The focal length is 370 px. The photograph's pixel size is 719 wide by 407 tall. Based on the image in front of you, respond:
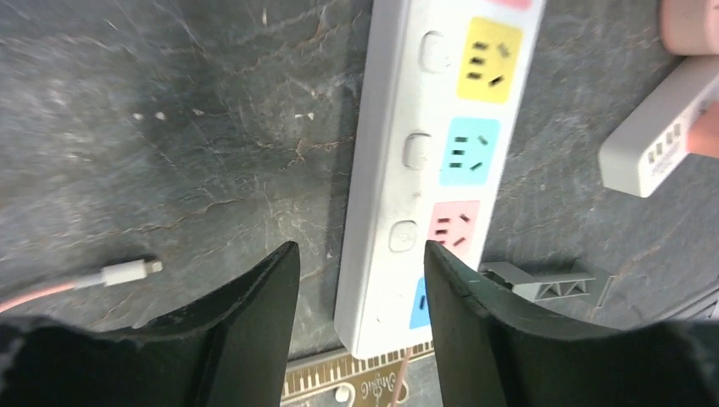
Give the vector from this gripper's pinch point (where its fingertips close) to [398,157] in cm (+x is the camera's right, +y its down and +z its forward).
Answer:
(1.6, -3.9, 1.1)

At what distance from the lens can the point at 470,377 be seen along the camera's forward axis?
0.276ft

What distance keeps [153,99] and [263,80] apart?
0.042m

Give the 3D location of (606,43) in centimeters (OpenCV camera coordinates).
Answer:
(16.5, -11.0, 24.8)

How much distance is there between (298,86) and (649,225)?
1.304 ft

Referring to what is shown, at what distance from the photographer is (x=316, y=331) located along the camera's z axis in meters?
0.212

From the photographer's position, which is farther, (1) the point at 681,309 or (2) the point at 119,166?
(1) the point at 681,309

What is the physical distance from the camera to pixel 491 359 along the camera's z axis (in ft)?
0.230

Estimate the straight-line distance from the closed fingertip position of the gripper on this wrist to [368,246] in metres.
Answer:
0.022

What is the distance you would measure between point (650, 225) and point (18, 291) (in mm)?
494

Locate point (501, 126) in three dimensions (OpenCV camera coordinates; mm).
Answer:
(68, -39, 184)

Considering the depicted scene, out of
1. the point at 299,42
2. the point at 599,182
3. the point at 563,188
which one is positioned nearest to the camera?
the point at 299,42

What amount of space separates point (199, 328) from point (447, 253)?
3.27 inches

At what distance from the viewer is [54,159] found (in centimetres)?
12.8

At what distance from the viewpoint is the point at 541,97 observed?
0.770 ft

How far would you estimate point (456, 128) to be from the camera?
0.560 feet

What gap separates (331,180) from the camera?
0.602ft

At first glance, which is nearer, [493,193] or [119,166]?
[119,166]

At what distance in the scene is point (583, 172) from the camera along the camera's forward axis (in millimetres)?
287

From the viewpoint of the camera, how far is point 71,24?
11.9cm

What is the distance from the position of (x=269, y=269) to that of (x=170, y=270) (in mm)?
78

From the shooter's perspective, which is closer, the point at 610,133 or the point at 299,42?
the point at 299,42

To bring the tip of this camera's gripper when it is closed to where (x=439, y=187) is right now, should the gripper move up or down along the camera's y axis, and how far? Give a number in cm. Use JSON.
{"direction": "up", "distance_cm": 2.7}

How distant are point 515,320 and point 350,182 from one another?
127 mm

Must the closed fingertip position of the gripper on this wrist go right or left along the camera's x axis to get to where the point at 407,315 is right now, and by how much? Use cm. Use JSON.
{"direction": "right", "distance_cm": 2.5}

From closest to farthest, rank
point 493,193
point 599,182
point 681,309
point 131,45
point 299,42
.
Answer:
point 131,45 → point 299,42 → point 493,193 → point 599,182 → point 681,309

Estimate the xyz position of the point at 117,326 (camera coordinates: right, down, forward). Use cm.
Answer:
(-10.8, 5.3, 15.8)
